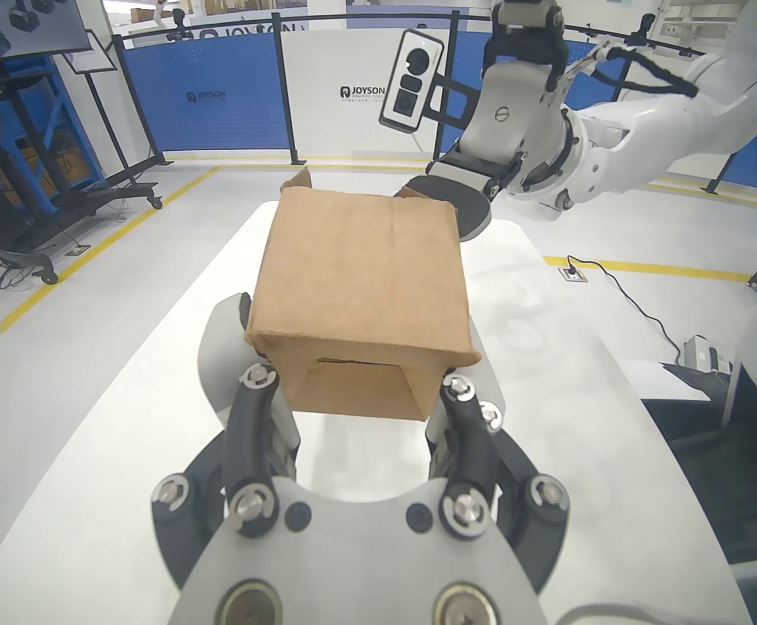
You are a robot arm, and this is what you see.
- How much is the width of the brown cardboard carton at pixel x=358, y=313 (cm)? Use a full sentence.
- The brown cardboard carton at pixel x=358, y=313 measures 7.7 centimeters across.
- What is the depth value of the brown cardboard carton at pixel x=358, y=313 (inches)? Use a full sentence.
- The camera sees the brown cardboard carton at pixel x=358, y=313 at a depth of 3.9 inches.
